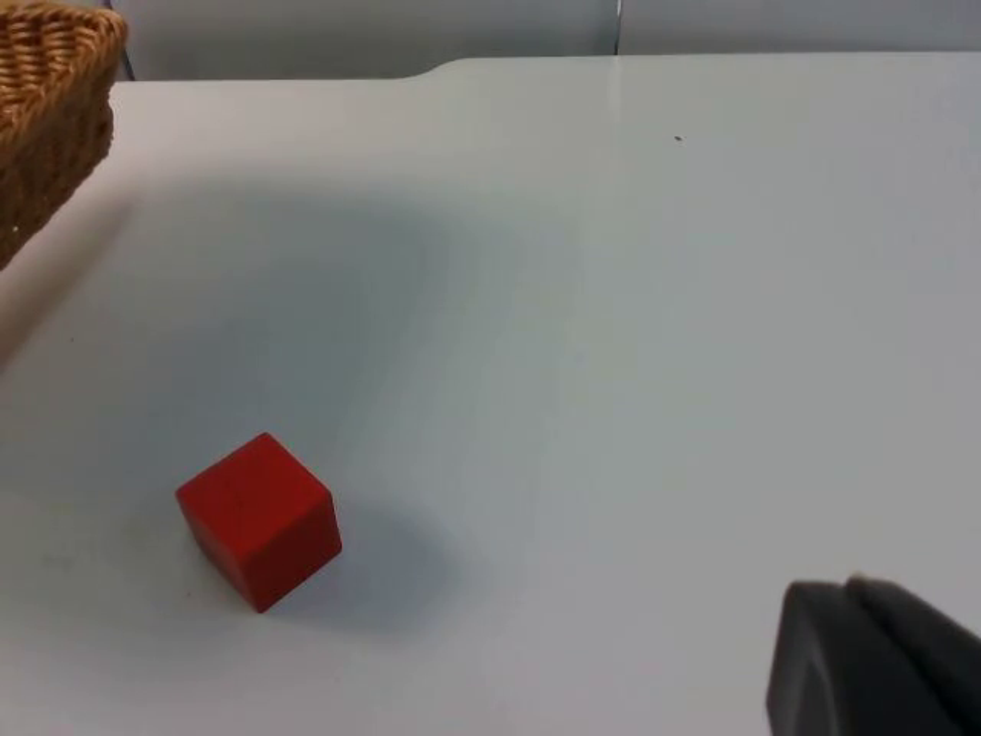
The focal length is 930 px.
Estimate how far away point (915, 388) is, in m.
0.531
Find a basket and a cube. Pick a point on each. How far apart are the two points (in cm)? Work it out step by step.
Basket: at (46, 106), depth ~ 47.1 cm
Cube: at (259, 520), depth ~ 41.3 cm
Offset across the image ~ 23.3 cm
Depth offset = 47.1 - 41.3 = 5.8 cm
Distance = sqrt(offset across the image**2 + depth offset**2) = sqrt(23.3**2 + 5.8**2) = 24.0 cm
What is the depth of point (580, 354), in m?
0.549
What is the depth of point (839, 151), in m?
0.678
